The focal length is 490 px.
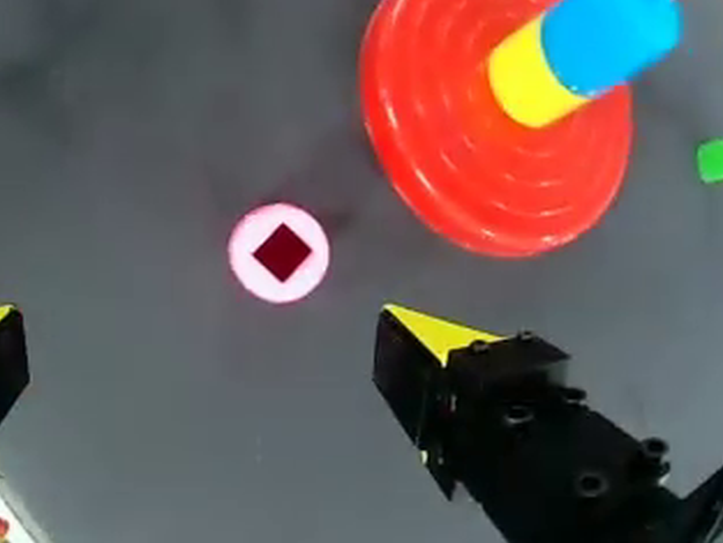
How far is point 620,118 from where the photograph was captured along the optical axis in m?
0.251

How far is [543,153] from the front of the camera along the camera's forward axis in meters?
0.236

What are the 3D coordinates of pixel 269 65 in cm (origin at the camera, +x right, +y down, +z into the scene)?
(-4.4, -10.1, 22.3)

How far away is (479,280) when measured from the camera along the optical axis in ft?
0.833

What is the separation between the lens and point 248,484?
0.760ft

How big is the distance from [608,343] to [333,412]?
0.175 meters

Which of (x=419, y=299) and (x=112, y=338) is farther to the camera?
(x=419, y=299)

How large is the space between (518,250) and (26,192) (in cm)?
24.6

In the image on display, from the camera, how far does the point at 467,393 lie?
8.2cm

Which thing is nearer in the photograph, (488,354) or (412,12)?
(488,354)

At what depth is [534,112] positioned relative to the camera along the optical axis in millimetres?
217

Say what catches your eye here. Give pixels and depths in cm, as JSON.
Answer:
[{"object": "pink cylinder", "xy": [282, 253], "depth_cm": 17.5}]

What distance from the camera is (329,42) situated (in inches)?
9.07

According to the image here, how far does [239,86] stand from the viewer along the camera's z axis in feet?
0.721

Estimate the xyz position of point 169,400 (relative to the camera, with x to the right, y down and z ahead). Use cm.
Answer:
(-8.7, 6.6, 22.0)

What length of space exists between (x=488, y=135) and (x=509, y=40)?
0.153 feet

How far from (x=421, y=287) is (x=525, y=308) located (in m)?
0.065

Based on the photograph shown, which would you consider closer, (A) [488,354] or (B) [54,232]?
(A) [488,354]
